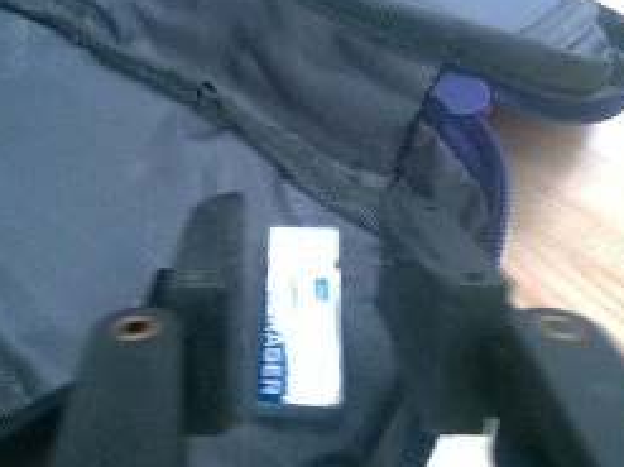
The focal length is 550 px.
Which sits closer to the camera, point column 203, row 304 or the white eraser @ column 304, row 321, in this frame? Point column 203, row 304.
What's the range from the camera to point column 256, row 104? Approx. 163 millimeters.
Please compute the straight-line distance between point column 349, row 180 and the white eraser @ column 304, row 321. Approx. 48 millimeters.
What's the depth of point column 195, row 329 in this frame? Approx. 72 millimeters.
Tell me if point column 349, row 180 is beyond 350 millimeters from the camera. Answer yes or no. No.
